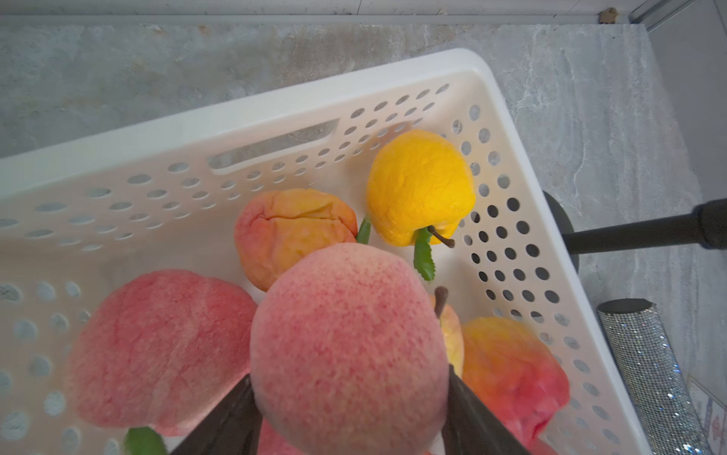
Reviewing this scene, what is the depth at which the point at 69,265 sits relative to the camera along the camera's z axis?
0.128 meters

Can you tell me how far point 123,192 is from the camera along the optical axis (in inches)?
3.94

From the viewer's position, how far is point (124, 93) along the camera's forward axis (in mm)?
162

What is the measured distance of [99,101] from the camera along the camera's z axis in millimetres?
157

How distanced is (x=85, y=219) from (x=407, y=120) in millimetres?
165

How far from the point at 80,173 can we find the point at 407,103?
140 mm

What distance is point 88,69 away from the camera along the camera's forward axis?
15.8 centimetres

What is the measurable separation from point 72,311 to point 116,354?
6.6 cm

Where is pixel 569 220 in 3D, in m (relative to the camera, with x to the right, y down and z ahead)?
(0.194, -0.013, 0.229)

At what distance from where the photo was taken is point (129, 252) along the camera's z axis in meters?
0.141

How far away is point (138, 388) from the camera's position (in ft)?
0.291

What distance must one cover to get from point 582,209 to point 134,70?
397 mm

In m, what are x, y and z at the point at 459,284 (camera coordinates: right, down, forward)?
(0.084, 0.036, 0.204)

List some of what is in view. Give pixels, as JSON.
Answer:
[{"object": "pink peach", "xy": [345, 334]}]

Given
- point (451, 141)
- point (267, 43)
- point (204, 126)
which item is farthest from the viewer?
point (267, 43)

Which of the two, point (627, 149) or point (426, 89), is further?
point (627, 149)

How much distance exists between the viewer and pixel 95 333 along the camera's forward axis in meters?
0.096

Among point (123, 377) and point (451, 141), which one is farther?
point (451, 141)
